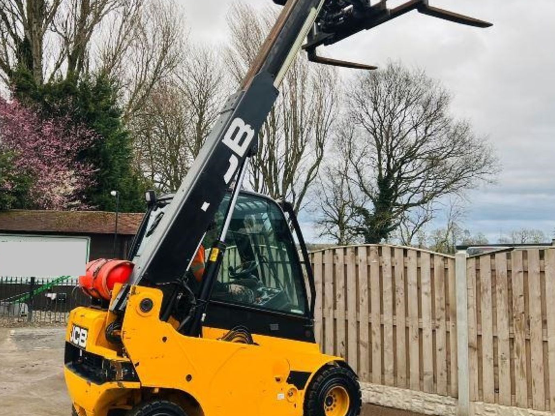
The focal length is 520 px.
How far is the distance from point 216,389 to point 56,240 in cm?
1328

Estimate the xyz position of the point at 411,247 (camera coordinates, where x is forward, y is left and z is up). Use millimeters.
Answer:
(6032, -1520, -445)

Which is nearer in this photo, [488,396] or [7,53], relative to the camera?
[488,396]

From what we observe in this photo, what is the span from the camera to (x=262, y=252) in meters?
4.74

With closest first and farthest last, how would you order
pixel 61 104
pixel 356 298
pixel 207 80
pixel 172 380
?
pixel 172 380
pixel 356 298
pixel 61 104
pixel 207 80

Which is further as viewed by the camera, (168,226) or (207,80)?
(207,80)

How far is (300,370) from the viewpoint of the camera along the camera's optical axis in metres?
4.56

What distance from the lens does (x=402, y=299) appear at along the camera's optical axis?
6.04 meters

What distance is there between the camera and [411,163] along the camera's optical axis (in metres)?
26.7

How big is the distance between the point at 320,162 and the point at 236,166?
2049cm

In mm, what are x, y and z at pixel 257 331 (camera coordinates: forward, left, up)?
(4525, 174, -1063)

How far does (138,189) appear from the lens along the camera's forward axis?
21753 millimetres

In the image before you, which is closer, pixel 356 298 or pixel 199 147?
pixel 356 298

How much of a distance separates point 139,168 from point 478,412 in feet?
71.9

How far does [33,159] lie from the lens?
741 inches

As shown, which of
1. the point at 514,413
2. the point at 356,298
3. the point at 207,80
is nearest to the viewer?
the point at 514,413

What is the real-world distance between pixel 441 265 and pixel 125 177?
17.1 m

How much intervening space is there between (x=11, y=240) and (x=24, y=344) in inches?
272

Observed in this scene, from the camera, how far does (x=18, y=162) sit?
18.1m

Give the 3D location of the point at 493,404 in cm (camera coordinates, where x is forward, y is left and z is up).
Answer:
(542, -218, -198)

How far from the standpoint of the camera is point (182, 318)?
4.09 meters

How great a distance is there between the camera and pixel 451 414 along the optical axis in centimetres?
564

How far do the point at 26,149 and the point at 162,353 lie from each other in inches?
692
